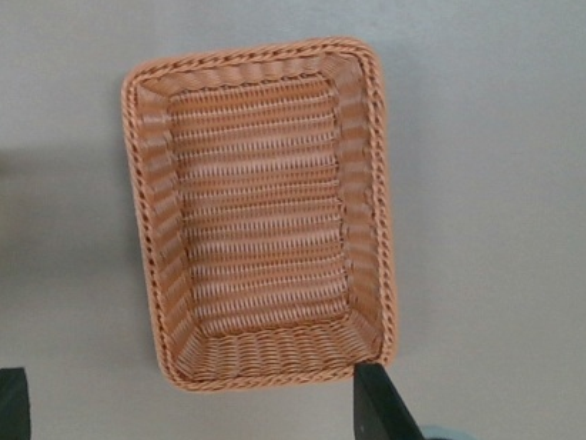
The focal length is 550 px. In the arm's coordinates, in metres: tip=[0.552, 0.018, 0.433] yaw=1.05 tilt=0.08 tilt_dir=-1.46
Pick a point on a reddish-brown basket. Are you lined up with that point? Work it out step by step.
Reddish-brown basket: pixel (258, 150)
Where the gripper would land: (240, 163)
Offset right in the picture ≈ 0.020 m
Offset up in the picture ≈ 0.014 m
Picture right, in the arm's axes = (cos(yaw), sin(yaw)) = (cos(1.05), sin(1.05)) = (0.498, 0.867)
Picture up, in the arm's axes = (-sin(yaw), cos(yaw)) = (-0.867, 0.498)
Move = offset right × picture right + offset up × picture up = 0.020 × (0.498, 0.867) + 0.014 × (-0.867, 0.498) = (-0.002, 0.024) m
Target = tip + move = (0.552, 0.018) + (-0.002, 0.024) = (0.550, 0.042) m
Length of the move = √((-0.002)² + 0.024²) = 0.024 m
Lined up (within 0.02 m)? 0.024 ≥ 0.02, so no
